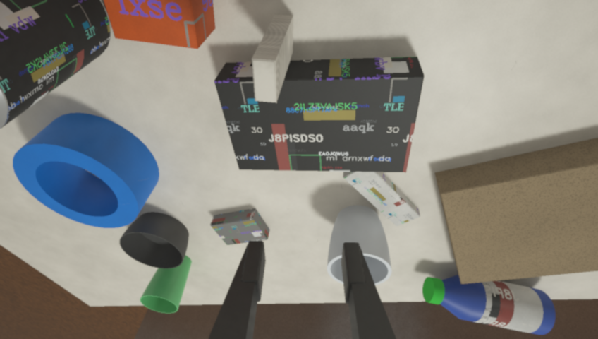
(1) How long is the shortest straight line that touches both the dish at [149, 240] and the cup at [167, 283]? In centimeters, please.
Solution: 1.1 centimetres
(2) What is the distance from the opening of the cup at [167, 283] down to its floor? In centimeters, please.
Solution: 6.2 centimetres
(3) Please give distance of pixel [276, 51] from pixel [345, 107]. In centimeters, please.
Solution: 7.5 centimetres
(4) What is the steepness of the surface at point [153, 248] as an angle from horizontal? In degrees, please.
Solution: 78 deg
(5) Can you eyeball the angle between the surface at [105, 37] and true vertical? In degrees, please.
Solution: 0 deg
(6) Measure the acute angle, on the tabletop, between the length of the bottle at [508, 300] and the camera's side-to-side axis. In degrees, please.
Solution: 10 deg
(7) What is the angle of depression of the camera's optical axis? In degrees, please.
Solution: 47 deg
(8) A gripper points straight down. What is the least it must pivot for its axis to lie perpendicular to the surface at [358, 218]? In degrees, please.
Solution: 80 deg
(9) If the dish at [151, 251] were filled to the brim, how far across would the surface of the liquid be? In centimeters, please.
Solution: 7.6 centimetres
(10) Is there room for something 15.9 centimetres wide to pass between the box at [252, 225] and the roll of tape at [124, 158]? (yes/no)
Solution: no
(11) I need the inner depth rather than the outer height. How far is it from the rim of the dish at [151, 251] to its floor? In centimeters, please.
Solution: 3.1 centimetres
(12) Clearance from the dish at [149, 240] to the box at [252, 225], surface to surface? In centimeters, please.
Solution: 4.6 centimetres
